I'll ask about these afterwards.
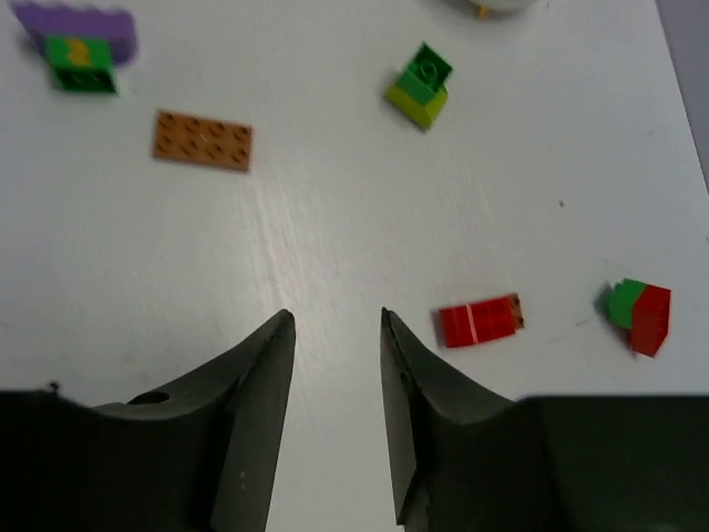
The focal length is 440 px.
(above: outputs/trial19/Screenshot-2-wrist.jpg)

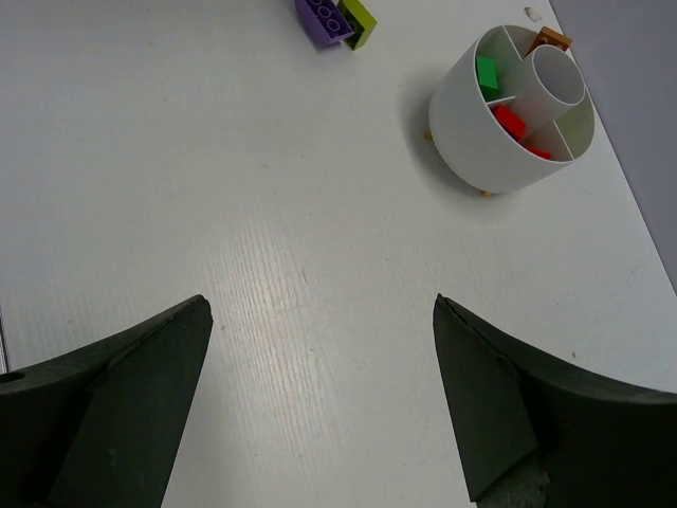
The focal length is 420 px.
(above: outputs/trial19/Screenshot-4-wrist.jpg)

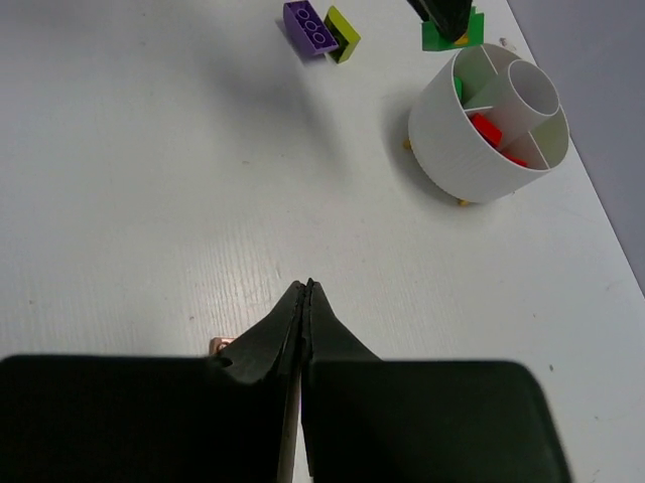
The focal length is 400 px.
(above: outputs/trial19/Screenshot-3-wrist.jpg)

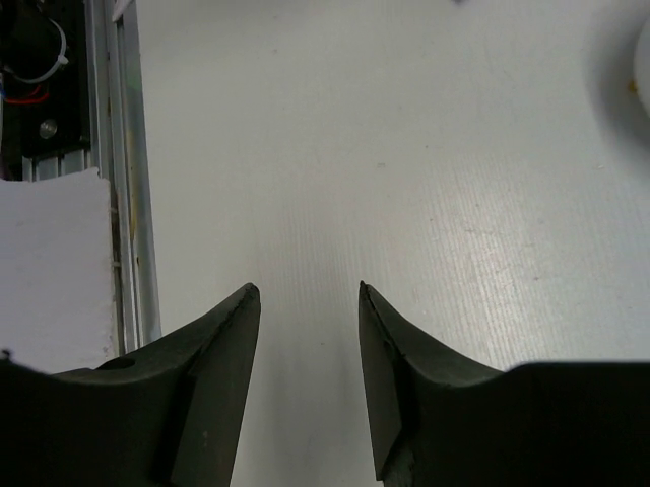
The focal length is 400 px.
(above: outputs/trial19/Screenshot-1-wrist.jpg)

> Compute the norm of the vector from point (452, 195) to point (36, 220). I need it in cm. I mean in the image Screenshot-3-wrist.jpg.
Looks like 38.4 cm.
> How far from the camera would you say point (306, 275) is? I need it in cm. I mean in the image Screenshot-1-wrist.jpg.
Approximately 31.1 cm.
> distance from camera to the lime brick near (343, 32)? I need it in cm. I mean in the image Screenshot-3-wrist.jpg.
Somewhere near 41.2 cm.
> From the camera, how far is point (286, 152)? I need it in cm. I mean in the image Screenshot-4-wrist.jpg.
It's roughly 37.6 cm from the lens.
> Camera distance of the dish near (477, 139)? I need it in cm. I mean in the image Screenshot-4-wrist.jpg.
It's roughly 37.5 cm from the lens.
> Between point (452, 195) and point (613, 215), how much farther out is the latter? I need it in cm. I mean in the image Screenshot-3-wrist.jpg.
Just about 10.1 cm.
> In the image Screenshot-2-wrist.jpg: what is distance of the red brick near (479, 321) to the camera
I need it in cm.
The depth is 32.8 cm.
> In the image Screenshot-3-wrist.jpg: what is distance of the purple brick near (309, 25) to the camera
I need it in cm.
Depth: 41.4 cm.
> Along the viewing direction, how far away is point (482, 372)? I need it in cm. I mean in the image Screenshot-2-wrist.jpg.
Close to 35.5 cm.
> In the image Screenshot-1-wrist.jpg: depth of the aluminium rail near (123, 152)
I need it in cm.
It's about 37.4 cm away.
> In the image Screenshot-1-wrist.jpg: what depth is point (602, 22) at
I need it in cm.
It's 29.2 cm away.
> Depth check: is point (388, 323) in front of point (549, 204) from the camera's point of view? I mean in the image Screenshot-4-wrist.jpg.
Yes.
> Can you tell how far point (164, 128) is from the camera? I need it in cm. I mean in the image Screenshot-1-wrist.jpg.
Its depth is about 36.2 cm.
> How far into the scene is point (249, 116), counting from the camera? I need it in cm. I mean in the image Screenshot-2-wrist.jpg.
Its depth is about 31.7 cm.
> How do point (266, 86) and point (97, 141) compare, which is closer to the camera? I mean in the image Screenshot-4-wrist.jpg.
Pretty sure it's point (97, 141).
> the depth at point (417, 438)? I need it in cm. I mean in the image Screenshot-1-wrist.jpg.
6.1 cm or so.
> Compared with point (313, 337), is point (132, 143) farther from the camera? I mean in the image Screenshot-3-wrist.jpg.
Yes.
